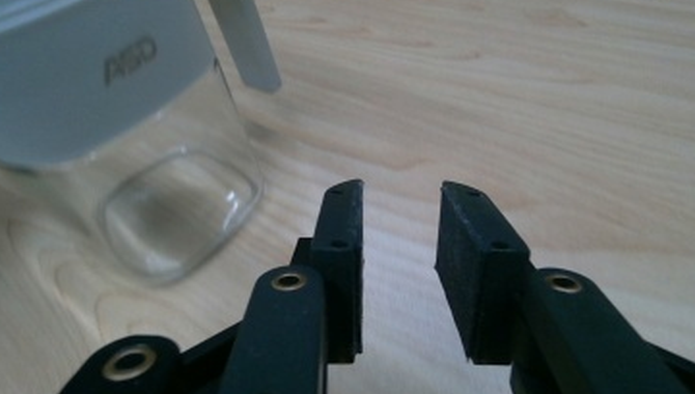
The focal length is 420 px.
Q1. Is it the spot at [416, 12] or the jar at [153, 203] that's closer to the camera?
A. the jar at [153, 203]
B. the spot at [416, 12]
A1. A. the jar at [153, 203]

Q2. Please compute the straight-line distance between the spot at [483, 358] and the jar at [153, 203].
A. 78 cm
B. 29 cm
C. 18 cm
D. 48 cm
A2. C. 18 cm

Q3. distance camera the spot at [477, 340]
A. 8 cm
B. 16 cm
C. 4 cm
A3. A. 8 cm

